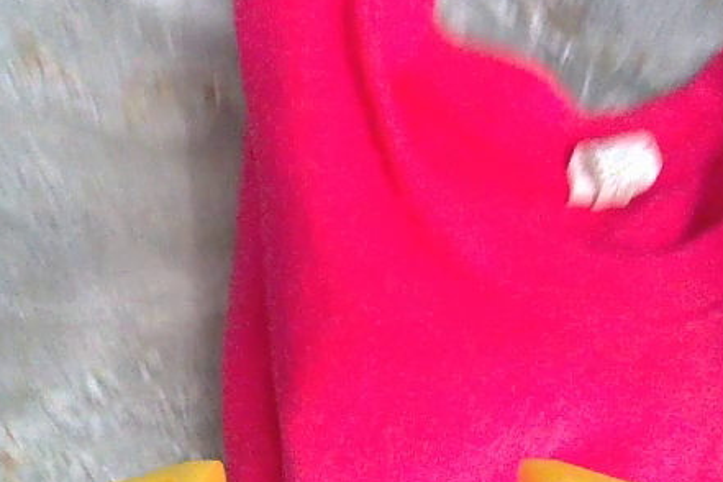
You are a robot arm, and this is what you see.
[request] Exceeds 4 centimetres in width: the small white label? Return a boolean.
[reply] False
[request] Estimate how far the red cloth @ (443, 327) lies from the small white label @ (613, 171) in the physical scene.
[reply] 8.4 centimetres
